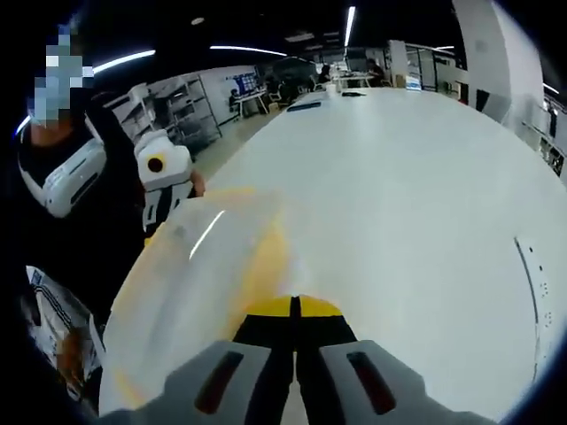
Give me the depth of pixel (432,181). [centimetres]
23

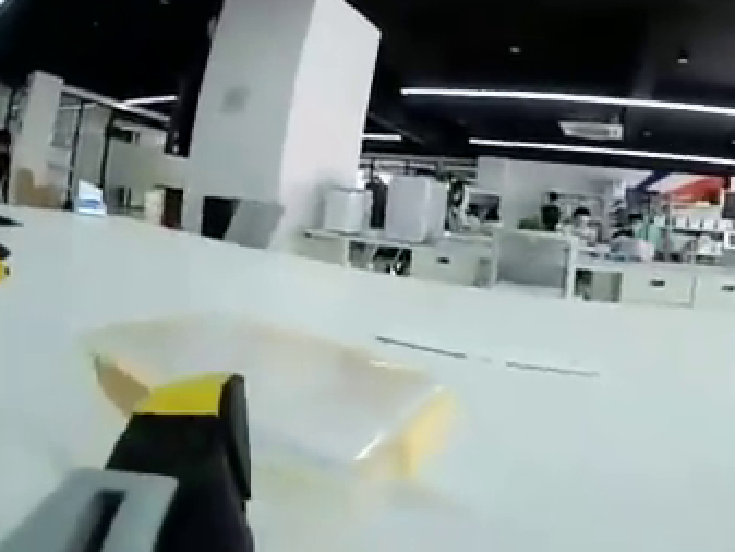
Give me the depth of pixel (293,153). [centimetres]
313

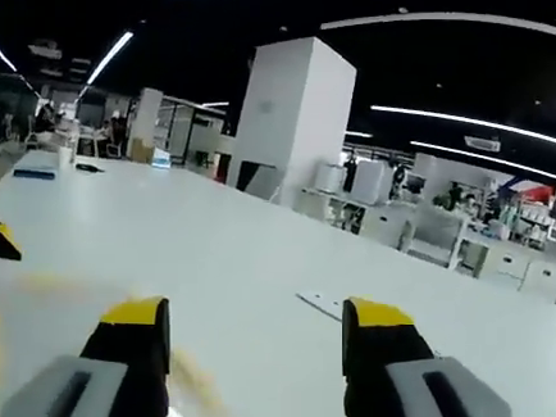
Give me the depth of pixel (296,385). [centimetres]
25

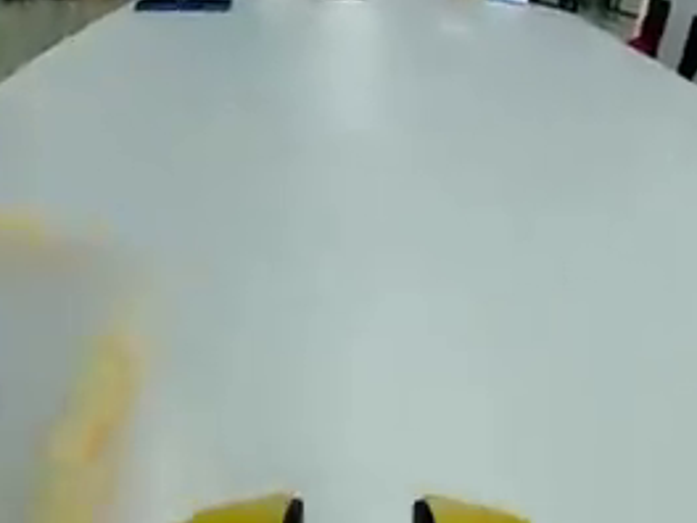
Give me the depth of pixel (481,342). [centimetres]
27

